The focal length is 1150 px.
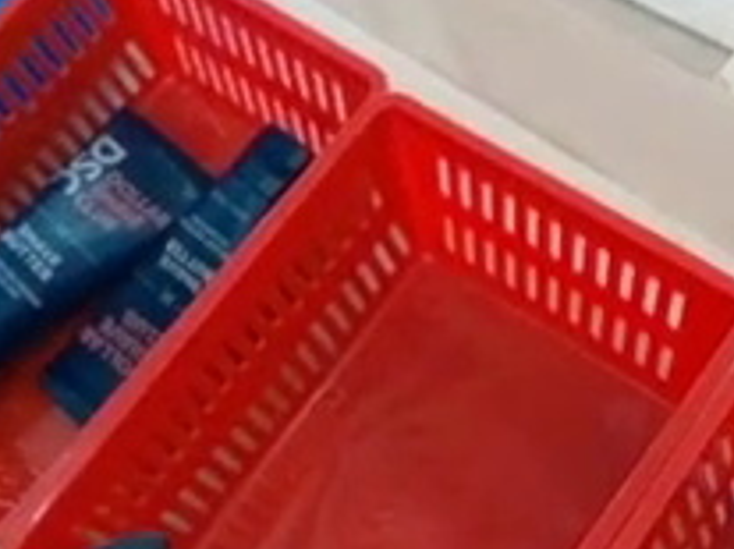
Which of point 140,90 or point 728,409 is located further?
point 140,90

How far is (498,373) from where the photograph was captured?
31.7 cm

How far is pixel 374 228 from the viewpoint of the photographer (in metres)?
0.315

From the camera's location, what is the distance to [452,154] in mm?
291

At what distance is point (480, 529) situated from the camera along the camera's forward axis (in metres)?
0.299

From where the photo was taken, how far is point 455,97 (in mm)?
365

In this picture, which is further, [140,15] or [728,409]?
[140,15]

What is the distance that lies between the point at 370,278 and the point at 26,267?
0.100 m

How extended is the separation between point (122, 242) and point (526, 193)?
12.9 cm

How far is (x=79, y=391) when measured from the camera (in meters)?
0.339

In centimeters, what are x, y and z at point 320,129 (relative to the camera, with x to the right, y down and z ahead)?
(-1.2, -4.1, 34.0)

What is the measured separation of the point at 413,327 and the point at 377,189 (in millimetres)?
43

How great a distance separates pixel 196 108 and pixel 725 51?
16.4 centimetres

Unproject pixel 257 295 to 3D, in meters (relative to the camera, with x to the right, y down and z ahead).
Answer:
(-0.027, 0.006, 0.292)

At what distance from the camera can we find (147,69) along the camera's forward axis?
15.09 inches

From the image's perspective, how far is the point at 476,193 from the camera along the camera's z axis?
298 mm

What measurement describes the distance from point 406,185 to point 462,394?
0.192ft

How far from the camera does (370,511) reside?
1.011 ft

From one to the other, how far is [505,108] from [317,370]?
0.102 metres

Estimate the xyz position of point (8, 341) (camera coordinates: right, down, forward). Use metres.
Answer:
(-0.101, 0.020, 0.340)
